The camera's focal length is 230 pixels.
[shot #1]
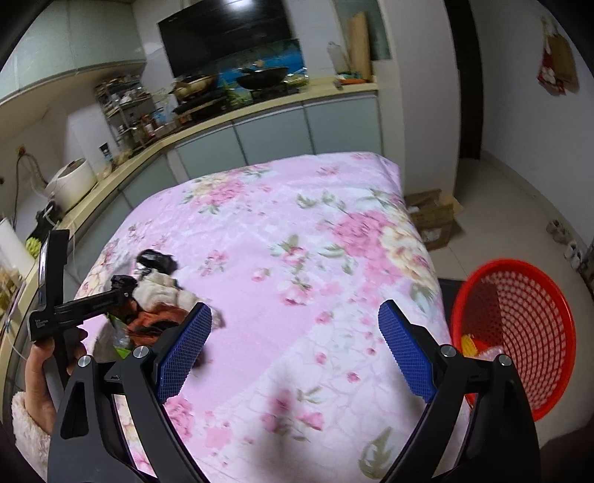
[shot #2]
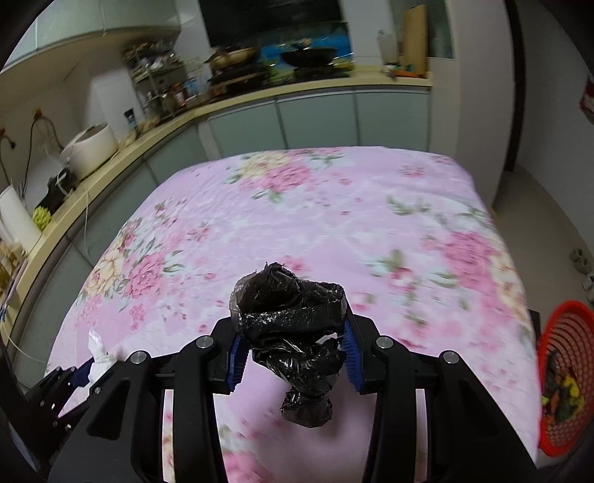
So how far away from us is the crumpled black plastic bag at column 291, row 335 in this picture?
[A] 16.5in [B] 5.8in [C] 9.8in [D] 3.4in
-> [D]
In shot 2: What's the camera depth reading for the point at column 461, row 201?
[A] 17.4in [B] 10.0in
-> [B]
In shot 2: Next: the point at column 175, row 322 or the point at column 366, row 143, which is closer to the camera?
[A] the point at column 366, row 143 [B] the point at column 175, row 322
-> [B]
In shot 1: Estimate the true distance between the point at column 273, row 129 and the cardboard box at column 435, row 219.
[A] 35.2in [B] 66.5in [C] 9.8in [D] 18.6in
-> [A]
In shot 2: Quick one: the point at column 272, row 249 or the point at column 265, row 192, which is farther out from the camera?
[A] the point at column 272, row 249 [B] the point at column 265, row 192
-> [B]
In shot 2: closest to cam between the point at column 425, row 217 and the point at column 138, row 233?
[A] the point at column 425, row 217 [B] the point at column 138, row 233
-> [A]
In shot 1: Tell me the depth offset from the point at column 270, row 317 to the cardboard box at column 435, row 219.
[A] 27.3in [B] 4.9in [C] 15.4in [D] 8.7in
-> [A]
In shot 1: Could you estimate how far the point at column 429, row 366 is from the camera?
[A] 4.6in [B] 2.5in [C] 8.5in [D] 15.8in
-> [B]
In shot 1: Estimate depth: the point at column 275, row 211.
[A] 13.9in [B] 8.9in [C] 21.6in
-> [A]
